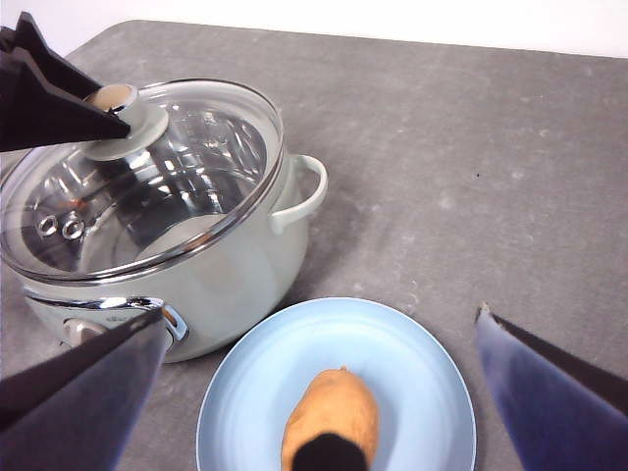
how far left or right do the fingers have to go to be in line with the plate at (286, 373)
No need to be exact.
=> Left: 3 centimetres.
Before grasping, in my camera's picture, do I need to go up or down to point straight at the plate at (286, 373)?
=> Down.
Depth of the plate at (286, 373) from the viewer? No need to be exact.
=> ~37 centimetres.
